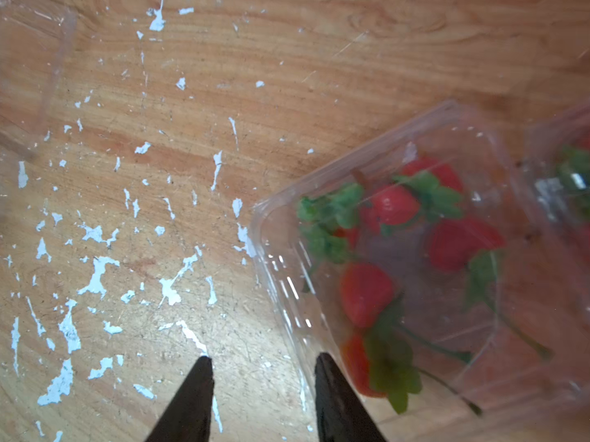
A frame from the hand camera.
Operator: lateral offset of the container at pixel 420,233 from the gripper fingers?
Robot: That's 72 mm right.
Operator: Report fingertip-to-red strawberry at pixel 458,238 range.
Robot: It measures 102 mm.
Operator: how far till the fingertips are even with the container at pixel 420,233
Robot: About 51 mm along the axis.
Operator: Given the wrist camera frame, should the end effector be moved up or down to point directly at the container at pixel 420,233?
Robot: The gripper should go up.
